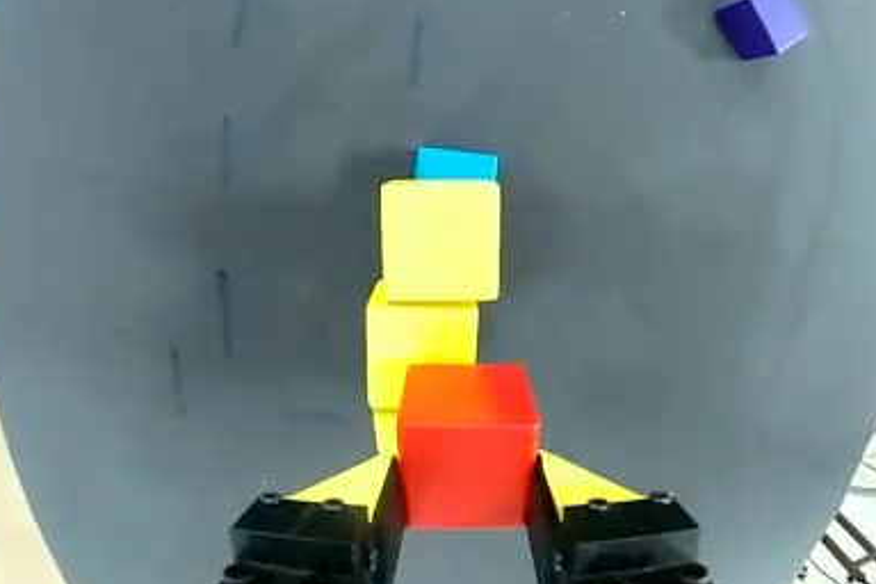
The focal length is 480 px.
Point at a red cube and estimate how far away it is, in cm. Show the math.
Location: (471, 416)
Opposite edges: (400, 447), (537, 447)
Size in pixels = 537 - 400 = 137 px
Physical size ~ 3.0 cm
Depth = focal length * physical size / size in pixels = 480 * 3.0 / 137 = 10.5 cm
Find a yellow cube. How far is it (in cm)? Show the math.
Location: (439, 222)
Opposite edges: (441, 181), (441, 299)
Size in pixels = 299 - 181 = 118 px
Physical size ~ 3.0 cm
Depth = focal length * physical size / size in pixels = 480 * 3.0 / 118 = 12.2 cm
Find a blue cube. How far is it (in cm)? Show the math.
Location: (434, 163)
Opposite edges: (416, 162), (498, 165)
Size in pixels = sqrt((498 - 416)**2 + (165 - 162)**2) = 82 px
Physical size ~ 3.5 cm
Depth = focal length * physical size / size in pixels = 480 * 3.5 / 82 = 20.5 cm
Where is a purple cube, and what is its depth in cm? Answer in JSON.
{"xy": [765, 21], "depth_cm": 16.5}
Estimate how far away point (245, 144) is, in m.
0.20
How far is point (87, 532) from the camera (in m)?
0.24
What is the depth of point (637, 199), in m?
0.21
